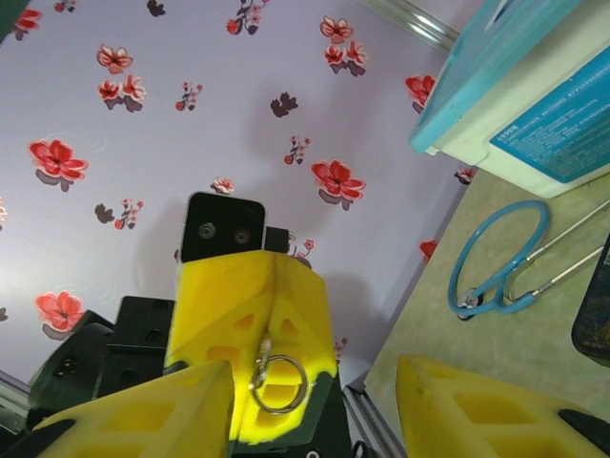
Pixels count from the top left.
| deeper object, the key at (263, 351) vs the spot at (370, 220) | spot at (370, 220) |
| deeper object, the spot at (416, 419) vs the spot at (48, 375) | spot at (48, 375) |
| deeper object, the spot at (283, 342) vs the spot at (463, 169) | spot at (463, 169) |
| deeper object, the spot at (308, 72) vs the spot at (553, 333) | spot at (308, 72) |
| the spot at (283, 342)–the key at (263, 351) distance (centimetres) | 0.6 |
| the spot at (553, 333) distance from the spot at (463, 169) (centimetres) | 51.9 |
